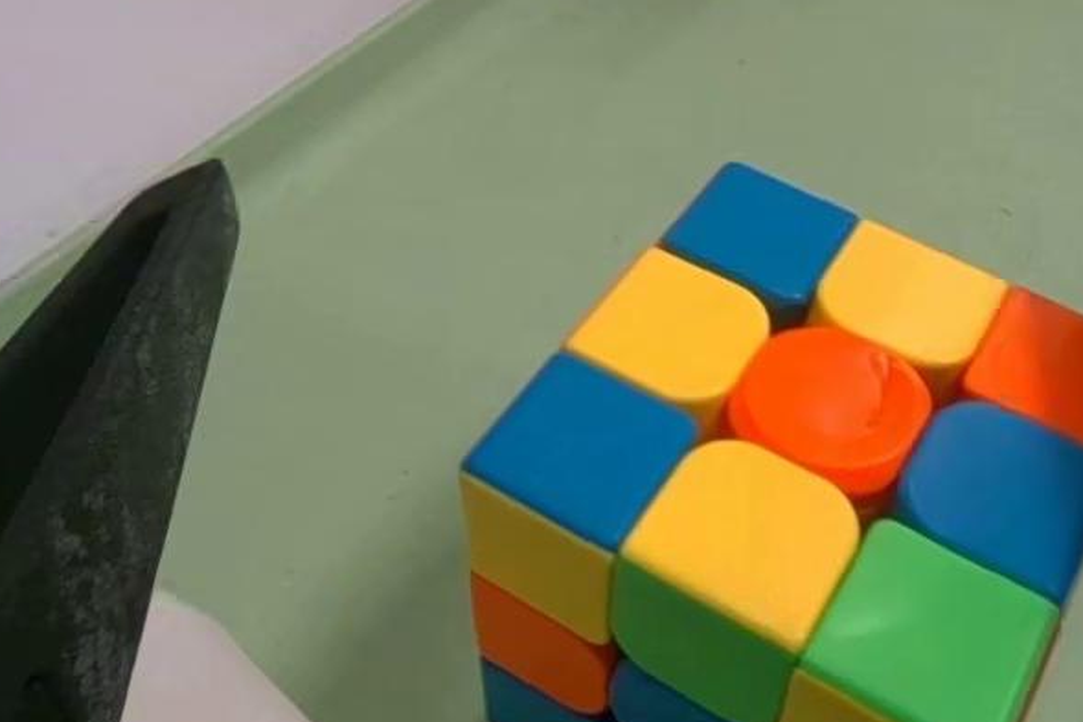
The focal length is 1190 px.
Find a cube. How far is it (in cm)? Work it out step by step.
Pixel: (787, 485)
Edges: (499, 417), (1050, 650)
Size in pixels = √((1050 − 499)² + (650 − 417)²) = 598 px
Actual size ≈ 5.4 cm
Depth = focal length × actual size / size in pixels = 1190 × 5.4 / 598 = 10.7 cm
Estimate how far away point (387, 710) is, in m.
0.152
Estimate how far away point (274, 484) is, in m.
0.176
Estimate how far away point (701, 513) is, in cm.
11.0
